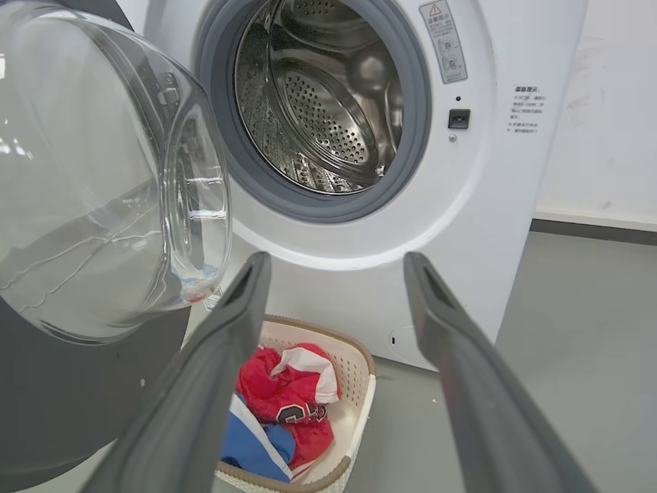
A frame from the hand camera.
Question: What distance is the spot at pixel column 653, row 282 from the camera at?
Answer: 79 cm

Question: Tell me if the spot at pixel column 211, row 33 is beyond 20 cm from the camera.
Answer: yes

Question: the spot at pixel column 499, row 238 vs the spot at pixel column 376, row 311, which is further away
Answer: the spot at pixel column 376, row 311

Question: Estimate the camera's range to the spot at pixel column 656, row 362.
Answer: 63 cm

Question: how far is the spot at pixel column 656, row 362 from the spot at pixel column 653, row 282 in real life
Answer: 27 cm

